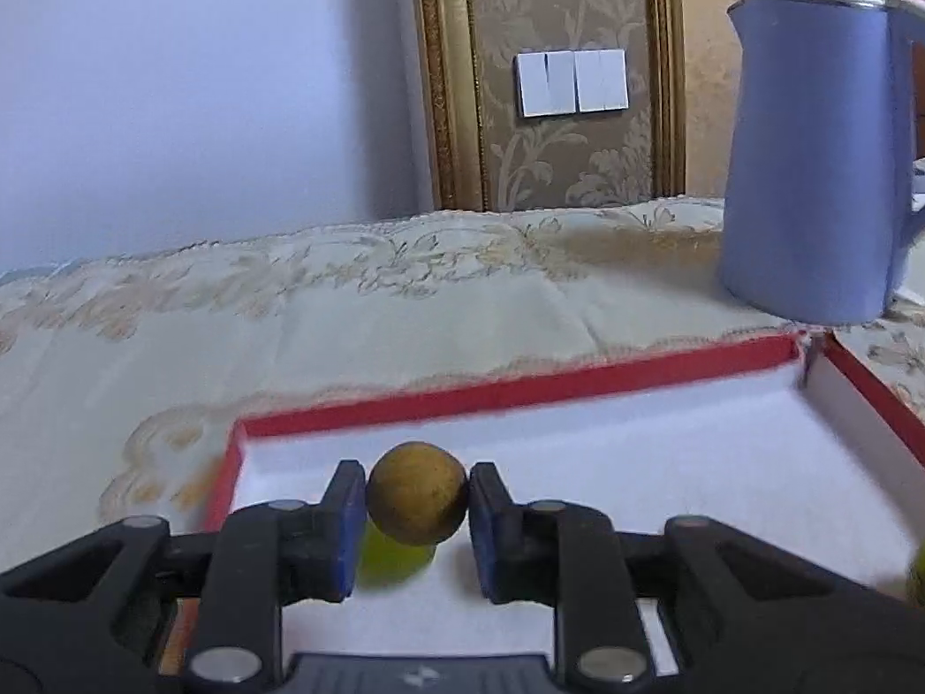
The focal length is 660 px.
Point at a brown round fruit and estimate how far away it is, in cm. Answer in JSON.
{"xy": [416, 497], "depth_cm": 13.4}
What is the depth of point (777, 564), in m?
0.08
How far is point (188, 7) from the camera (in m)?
0.80
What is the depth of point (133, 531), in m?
0.09
